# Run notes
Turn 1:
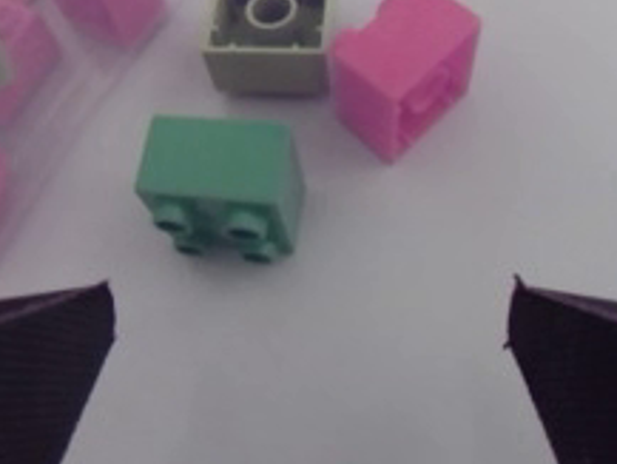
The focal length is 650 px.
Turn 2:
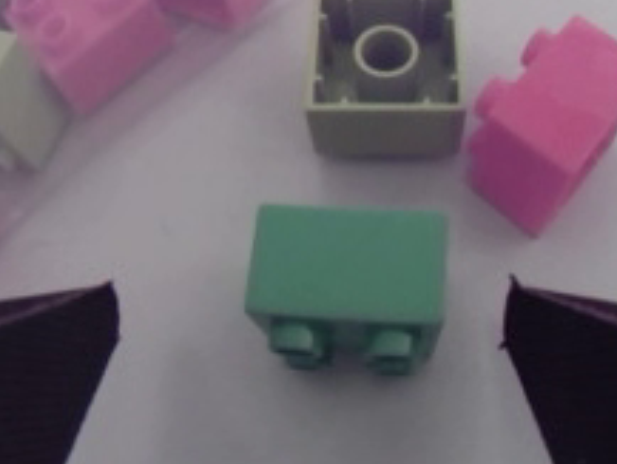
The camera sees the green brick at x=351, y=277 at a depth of 10 centimeters.
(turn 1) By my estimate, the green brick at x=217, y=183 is 13 centimeters from the camera.
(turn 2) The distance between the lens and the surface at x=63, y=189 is 15 centimeters.
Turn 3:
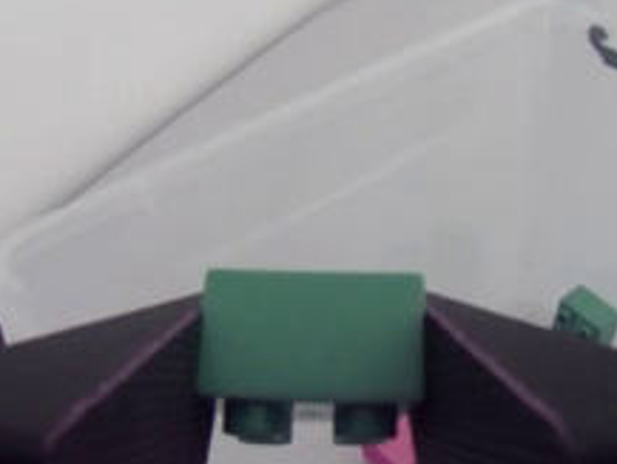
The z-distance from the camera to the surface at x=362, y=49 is 63 centimeters.
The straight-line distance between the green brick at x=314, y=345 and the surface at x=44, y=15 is 46 centimeters.
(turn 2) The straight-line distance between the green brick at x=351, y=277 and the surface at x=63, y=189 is 8 centimeters.
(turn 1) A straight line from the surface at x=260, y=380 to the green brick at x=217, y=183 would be 5 centimeters long.
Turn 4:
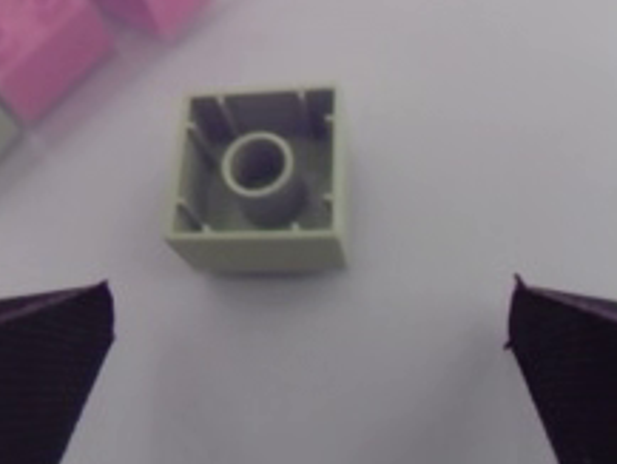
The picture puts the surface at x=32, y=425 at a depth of 8 centimeters.
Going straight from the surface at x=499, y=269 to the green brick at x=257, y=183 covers 5 centimeters.
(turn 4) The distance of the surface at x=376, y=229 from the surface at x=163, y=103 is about 6 centimeters.
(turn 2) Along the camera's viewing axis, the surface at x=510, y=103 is 11 centimeters out.
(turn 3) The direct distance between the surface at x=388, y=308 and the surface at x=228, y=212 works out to 14 centimeters.
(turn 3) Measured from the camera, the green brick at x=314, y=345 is 9 centimeters away.
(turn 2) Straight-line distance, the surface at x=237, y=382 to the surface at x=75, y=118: 8 centimeters.
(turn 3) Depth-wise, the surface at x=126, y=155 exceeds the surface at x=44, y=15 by 12 centimeters.
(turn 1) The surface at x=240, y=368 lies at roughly 15 centimeters from the camera.
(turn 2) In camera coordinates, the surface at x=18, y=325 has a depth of 8 centimeters.
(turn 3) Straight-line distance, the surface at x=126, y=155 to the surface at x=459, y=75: 38 centimeters.
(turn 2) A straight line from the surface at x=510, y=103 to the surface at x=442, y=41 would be 3 centimeters long.
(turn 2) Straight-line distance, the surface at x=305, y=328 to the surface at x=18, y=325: 5 centimeters.
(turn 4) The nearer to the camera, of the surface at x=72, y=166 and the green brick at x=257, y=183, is the green brick at x=257, y=183.
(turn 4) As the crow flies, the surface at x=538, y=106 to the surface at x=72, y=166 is 11 centimeters.
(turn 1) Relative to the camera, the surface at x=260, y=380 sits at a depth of 15 centimeters.
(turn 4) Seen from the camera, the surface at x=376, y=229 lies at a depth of 13 centimeters.
